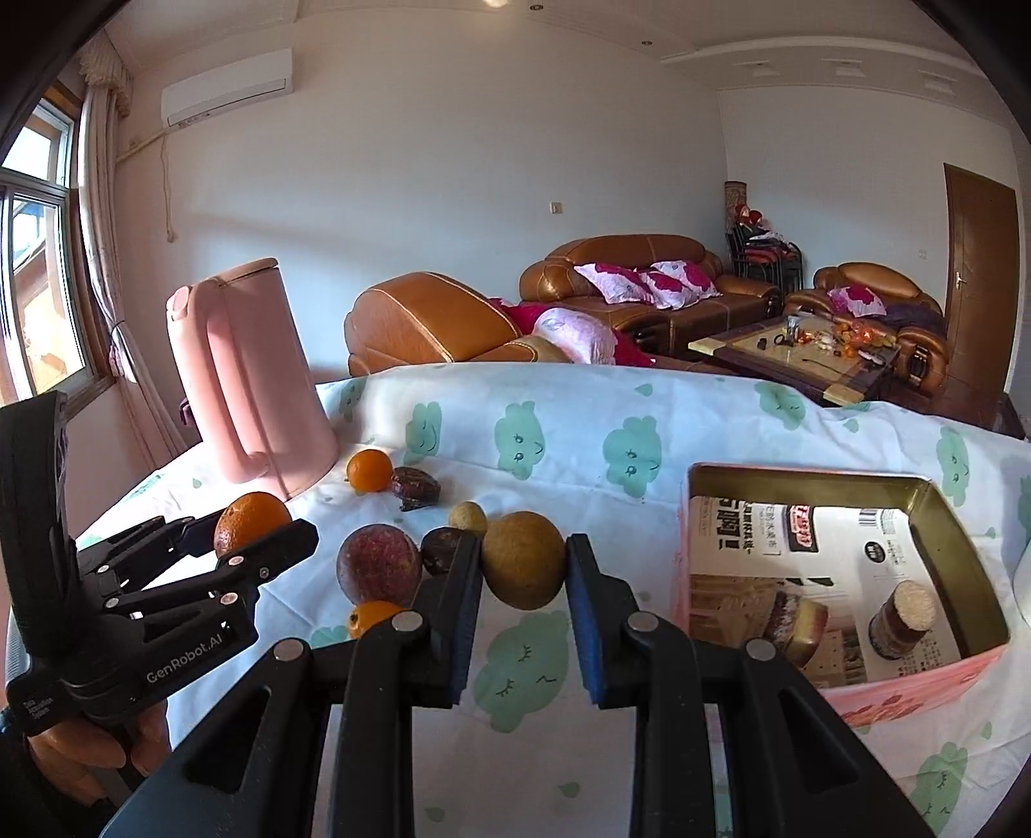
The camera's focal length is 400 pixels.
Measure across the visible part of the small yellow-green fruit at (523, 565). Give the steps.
Real size ~ 3.0 cm
Opposite edges: (523, 511), (523, 609)
Apparent size = 609 - 511 = 98 px
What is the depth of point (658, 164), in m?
2.795
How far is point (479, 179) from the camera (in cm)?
215.3
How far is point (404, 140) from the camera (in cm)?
180.2
